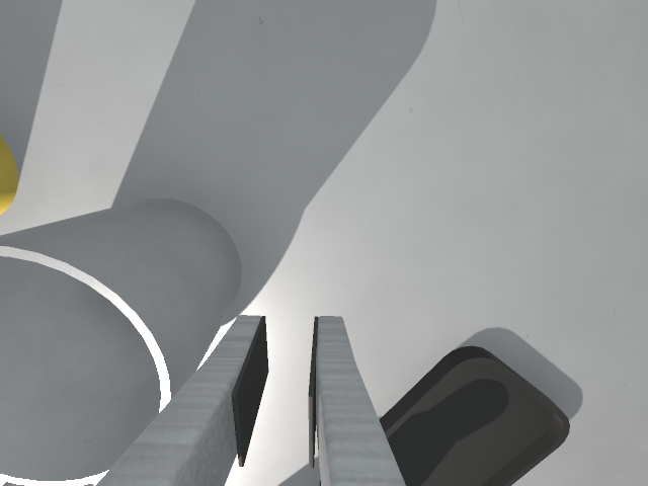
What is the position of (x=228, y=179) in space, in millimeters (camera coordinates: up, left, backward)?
(37, 55, -176)

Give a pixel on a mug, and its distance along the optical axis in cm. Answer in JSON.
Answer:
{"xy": [88, 346], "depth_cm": 16.2}

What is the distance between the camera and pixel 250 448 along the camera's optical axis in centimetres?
23.0

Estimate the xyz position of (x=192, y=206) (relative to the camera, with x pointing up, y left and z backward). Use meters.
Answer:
(0.022, 0.077, -0.179)

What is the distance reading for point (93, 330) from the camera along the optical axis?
170mm

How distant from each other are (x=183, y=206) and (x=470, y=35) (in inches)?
7.05

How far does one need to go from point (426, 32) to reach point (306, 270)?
147 mm

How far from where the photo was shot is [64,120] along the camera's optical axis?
0.17 meters

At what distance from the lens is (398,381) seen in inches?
8.57

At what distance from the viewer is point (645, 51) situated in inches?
6.45

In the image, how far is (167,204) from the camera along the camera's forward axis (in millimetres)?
166

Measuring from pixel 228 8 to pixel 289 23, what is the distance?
3.1cm

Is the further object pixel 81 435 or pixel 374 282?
pixel 374 282

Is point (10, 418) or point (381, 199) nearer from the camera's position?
point (10, 418)

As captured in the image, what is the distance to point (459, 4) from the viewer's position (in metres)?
0.16

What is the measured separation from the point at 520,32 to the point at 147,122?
20.5 cm

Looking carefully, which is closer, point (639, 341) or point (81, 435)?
point (81, 435)

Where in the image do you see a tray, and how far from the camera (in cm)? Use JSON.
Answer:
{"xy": [472, 424], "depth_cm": 22.6}

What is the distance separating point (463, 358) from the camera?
20.1 centimetres
